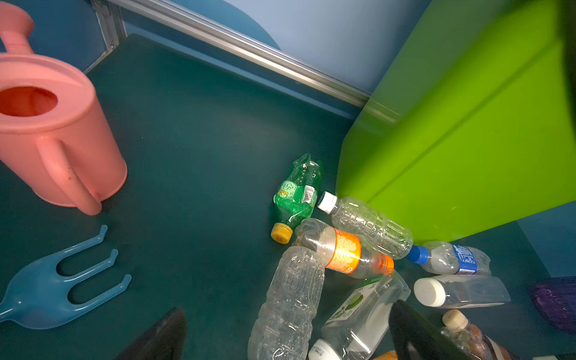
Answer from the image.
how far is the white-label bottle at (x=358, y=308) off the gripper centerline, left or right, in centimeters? For the white-label bottle at (x=358, y=308): 9.5cm to the right.
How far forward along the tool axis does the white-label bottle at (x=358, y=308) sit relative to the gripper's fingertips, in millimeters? About 103mm along the axis.
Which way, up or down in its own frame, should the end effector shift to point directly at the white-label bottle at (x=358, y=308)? In the end effector's frame, pointing straight at the white-label bottle at (x=358, y=308) requires the gripper to move down.
